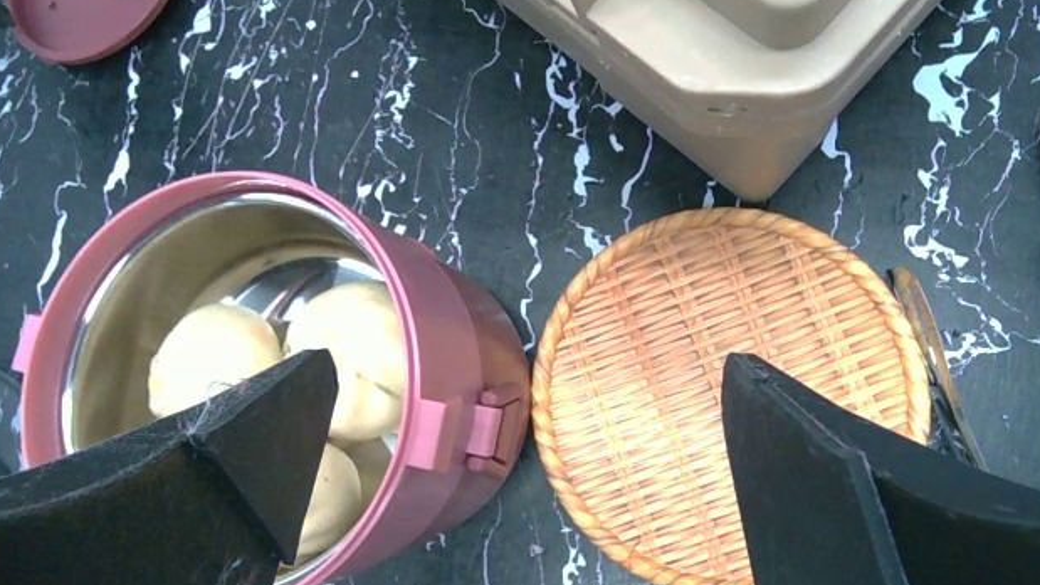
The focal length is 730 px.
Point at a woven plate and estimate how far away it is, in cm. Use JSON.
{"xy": [724, 281], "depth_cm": 35.2}
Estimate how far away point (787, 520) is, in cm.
10.7
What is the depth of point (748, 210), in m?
0.35
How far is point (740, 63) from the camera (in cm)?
18.9
